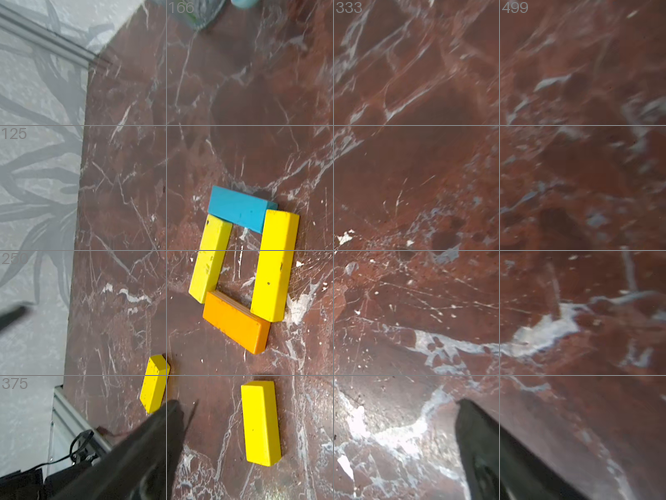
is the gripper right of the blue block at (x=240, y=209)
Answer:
yes
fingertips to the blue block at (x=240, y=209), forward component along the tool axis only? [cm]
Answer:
The remaining forward travel before the fingers are even with the blue block at (x=240, y=209) is 20.4 cm.
